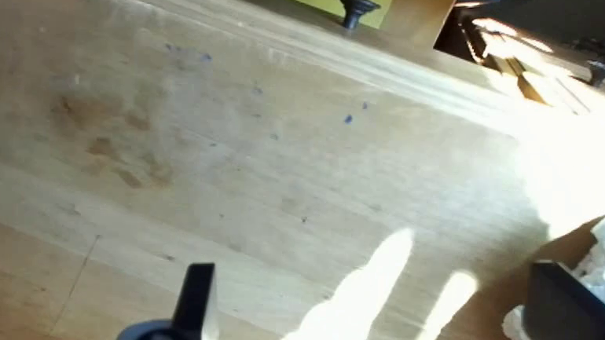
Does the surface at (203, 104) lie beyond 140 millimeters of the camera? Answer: yes
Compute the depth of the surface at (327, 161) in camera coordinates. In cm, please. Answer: about 33.6 centimeters
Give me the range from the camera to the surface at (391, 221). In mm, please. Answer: about 341 millimeters
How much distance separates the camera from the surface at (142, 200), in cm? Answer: about 37.0 centimeters
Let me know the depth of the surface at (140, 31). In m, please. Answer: about 0.331 meters
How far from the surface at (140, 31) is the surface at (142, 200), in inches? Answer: about 4.2 inches
